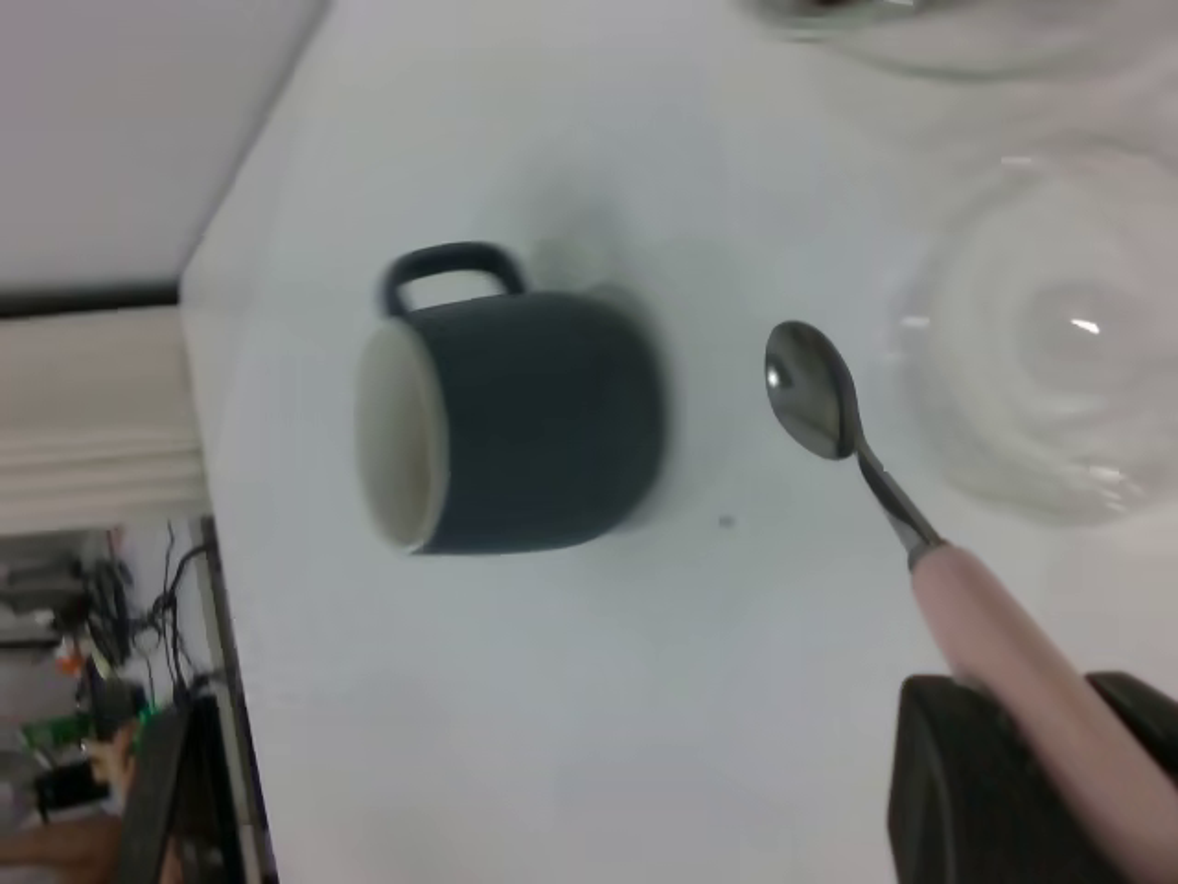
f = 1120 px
[request] I need the actual distance from the grey cup at [512, 422] to the lid at [1050, 350], not the on-screen one. [meters] No need to be exact.
[reply] about 0.16 meters
[request] What does the grey cup measure across? [meters] No need to be exact.
[reply] about 0.11 meters
[request] Which is more close to camera, the grey cup or the lid?
[reply] the lid
